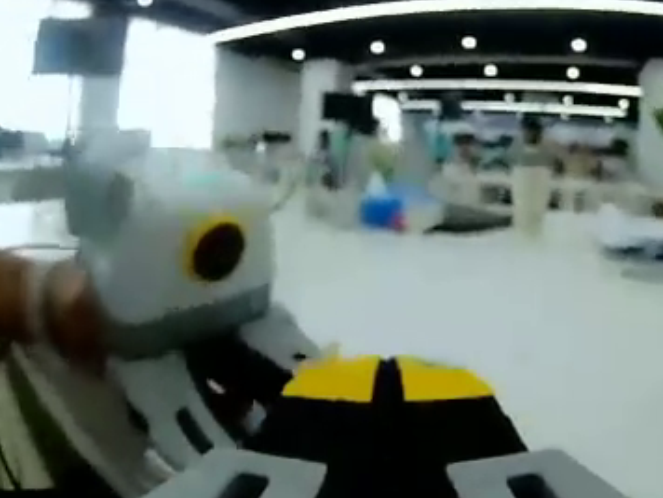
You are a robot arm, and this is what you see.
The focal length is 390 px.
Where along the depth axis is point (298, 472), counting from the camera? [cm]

6.4

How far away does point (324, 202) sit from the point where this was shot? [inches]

28.8

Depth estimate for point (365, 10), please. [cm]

403.0

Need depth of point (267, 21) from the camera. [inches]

178.4

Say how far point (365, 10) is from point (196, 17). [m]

2.392

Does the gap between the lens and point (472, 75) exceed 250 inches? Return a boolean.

false

